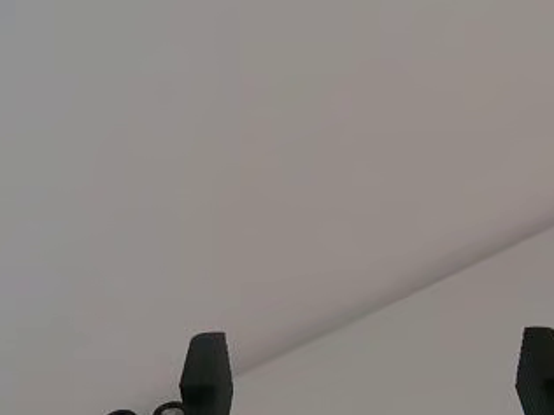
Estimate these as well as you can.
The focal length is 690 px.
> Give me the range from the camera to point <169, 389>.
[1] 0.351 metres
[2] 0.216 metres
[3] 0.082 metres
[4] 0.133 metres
[1]
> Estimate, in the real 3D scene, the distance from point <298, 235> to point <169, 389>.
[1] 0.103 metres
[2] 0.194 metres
[1]
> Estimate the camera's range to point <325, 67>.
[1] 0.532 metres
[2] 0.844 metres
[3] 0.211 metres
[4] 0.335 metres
[4]
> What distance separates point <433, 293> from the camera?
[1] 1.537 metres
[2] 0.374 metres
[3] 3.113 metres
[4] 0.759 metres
[2]
